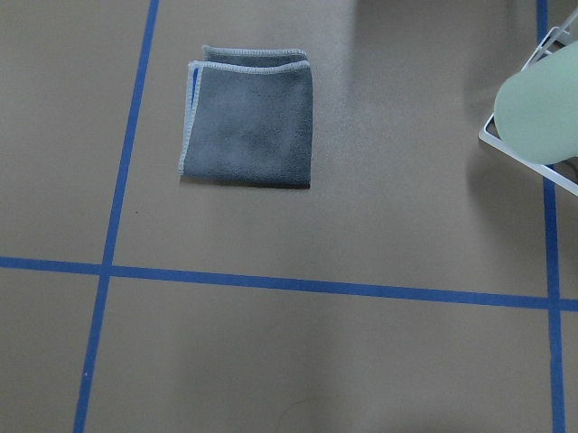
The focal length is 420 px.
What depth does the camera see point x=107, y=204 at? (Unit: m)

0.404 metres

From where this photo was taken, how far away is point x=36, y=347? (Unit: m)

0.381 metres

Distance of point x=314, y=225 from the lens? (Unit: m)

0.385 metres

Checking: how far is point x=68, y=83 from my camera right now? (Unit: m)

0.434 metres

How far is point x=36, y=347 away from point x=339, y=160? (Unit: m)

0.329 metres

Tell me the distance between point x=107, y=204 and point x=68, y=83. (Unit: m)

0.141 metres

How much distance lies between point x=416, y=115 and point x=314, y=225, point to point? (Unit: m)

0.144 metres

